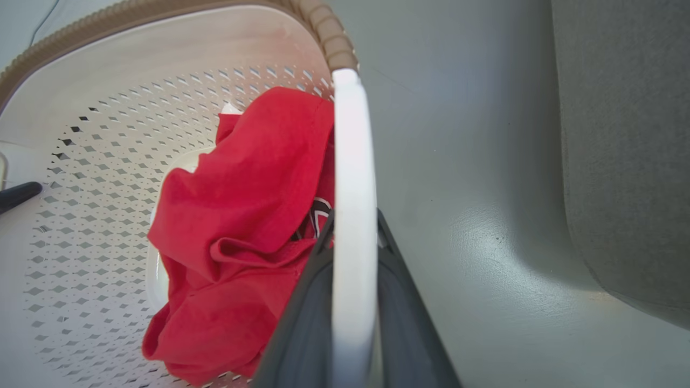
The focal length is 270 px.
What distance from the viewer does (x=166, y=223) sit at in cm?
14.0

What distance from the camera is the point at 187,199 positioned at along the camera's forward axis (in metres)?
0.142

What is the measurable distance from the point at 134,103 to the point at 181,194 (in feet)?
0.392

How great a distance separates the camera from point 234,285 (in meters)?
0.137

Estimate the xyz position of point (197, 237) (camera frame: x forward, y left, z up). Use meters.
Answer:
(0.133, 0.075, -0.023)

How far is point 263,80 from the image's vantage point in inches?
7.44

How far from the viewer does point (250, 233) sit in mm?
144

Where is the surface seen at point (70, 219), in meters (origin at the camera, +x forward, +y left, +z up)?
(0.208, 0.228, -0.023)

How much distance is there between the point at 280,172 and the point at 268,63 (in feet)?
0.267

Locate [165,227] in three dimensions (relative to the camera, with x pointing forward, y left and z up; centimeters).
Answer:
(14.1, 9.7, -1.9)

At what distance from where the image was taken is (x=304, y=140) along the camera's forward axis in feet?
0.494

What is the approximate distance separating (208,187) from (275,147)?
42 mm

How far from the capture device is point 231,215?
0.139m

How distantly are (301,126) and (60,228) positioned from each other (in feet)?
0.739

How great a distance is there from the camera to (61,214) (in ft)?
0.670

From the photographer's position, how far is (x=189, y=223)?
137mm
